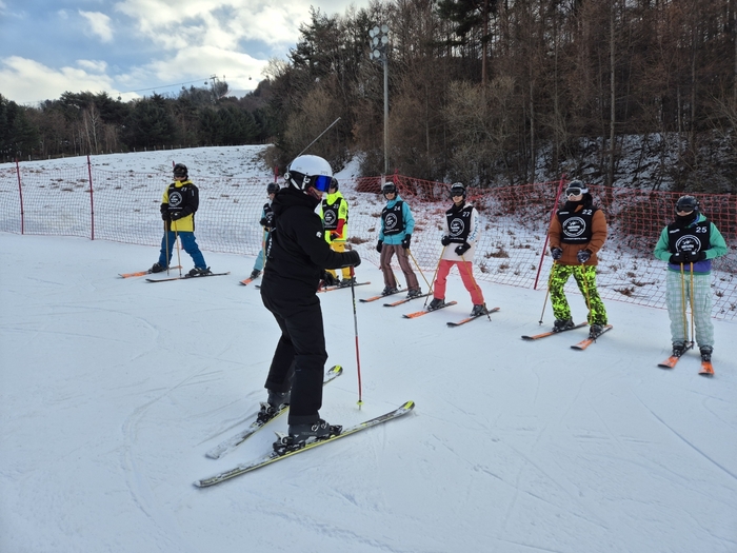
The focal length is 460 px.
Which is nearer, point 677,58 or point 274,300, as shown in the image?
point 274,300

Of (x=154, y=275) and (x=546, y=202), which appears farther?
(x=546, y=202)

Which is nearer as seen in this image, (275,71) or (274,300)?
(274,300)

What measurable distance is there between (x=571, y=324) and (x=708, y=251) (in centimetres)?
168

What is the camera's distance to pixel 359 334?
5566 mm

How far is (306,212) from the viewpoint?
2.90m

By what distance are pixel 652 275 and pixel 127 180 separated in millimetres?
21491

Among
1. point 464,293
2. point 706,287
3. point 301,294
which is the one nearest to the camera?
point 301,294

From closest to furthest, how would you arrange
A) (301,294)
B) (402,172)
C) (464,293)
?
(301,294)
(464,293)
(402,172)

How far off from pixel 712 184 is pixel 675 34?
17.7 feet

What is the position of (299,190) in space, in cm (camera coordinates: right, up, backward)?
(-44, 55, -292)

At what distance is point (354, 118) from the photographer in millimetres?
29766

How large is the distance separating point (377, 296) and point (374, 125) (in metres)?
20.5

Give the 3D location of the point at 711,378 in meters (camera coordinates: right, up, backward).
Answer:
(3.25, -0.97, -4.33)

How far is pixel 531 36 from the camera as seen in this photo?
18.4 meters

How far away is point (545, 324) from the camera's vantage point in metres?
6.05

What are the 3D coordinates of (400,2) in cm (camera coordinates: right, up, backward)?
(184, 1571, -2617)

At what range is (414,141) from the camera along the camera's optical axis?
21.3m

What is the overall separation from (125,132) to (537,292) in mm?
49451

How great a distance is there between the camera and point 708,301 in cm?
469

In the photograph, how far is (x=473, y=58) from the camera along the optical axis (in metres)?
24.2

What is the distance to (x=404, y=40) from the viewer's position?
2567cm

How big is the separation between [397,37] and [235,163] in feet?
46.8
